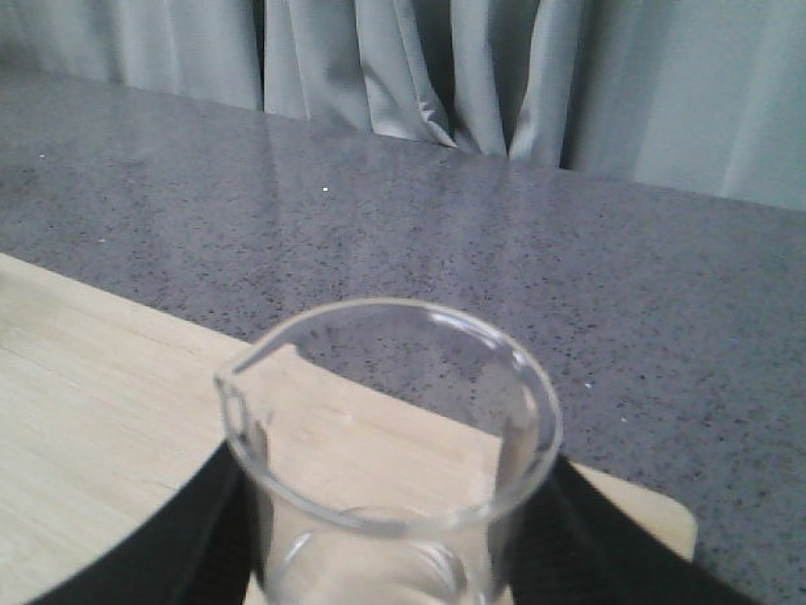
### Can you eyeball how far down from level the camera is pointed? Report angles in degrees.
approximately 30°

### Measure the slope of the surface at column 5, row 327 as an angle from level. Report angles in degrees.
approximately 1°

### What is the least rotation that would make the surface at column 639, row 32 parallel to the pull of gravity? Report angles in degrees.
approximately 1°

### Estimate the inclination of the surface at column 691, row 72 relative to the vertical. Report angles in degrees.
approximately 0°

